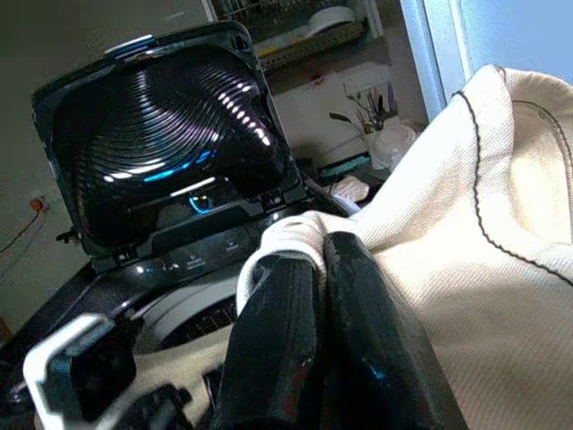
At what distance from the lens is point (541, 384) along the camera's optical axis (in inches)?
2.73

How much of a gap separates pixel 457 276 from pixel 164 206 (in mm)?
707

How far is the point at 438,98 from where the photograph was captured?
32.9 cm

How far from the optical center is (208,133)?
70.2 cm

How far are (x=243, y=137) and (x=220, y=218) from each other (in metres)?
0.172

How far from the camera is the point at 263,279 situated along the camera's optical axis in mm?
74

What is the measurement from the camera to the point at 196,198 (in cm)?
73.3

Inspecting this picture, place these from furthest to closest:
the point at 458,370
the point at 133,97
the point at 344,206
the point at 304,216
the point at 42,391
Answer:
the point at 133,97, the point at 344,206, the point at 42,391, the point at 304,216, the point at 458,370

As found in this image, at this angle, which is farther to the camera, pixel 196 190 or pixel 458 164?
pixel 196 190

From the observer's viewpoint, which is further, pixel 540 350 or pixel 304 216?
pixel 304 216

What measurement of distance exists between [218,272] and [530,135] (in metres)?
0.786

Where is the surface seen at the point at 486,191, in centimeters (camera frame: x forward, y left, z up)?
(10.3, -5.8, 0.5)

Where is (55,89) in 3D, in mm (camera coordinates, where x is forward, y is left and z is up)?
(700, 438, 234)

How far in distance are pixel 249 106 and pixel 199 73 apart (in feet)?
0.370

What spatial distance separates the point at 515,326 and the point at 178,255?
0.751 meters

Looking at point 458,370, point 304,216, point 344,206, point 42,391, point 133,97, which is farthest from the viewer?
point 133,97

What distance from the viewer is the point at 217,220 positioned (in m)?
0.752

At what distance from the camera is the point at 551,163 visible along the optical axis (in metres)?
0.108

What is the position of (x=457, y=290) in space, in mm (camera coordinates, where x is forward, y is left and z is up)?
(93, -45, -21)

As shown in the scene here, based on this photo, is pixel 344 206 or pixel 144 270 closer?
pixel 344 206

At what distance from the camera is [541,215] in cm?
10.9

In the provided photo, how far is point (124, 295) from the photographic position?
78.3 centimetres
